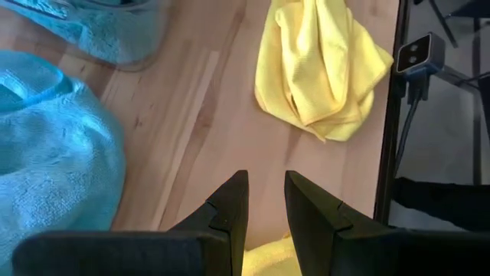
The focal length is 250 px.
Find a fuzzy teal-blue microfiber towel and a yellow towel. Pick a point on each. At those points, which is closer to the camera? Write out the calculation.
Fuzzy teal-blue microfiber towel: at (63, 161), depth ≈ 18.0 cm
Yellow towel: at (324, 64), depth ≈ 28.3 cm
Depths: 18.0 < 28.3
Closer to the camera: fuzzy teal-blue microfiber towel
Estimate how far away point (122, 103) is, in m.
0.23
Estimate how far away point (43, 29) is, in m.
0.22
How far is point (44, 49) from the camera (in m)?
0.22
